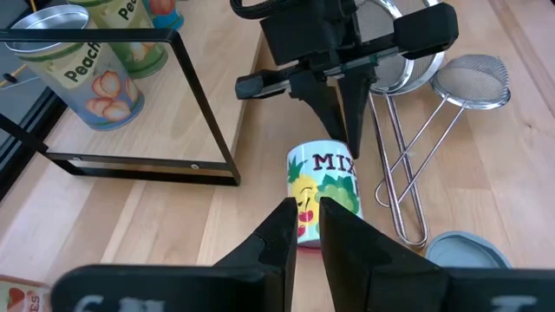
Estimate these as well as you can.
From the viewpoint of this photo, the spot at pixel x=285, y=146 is 0.327m away.
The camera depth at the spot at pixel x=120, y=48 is 0.312m.
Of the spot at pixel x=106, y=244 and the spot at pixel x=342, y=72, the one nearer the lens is the spot at pixel x=342, y=72.
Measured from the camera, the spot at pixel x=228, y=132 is 0.285m away.
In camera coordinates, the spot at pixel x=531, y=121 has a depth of 0.320m.
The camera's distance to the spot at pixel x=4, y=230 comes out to 0.293m.
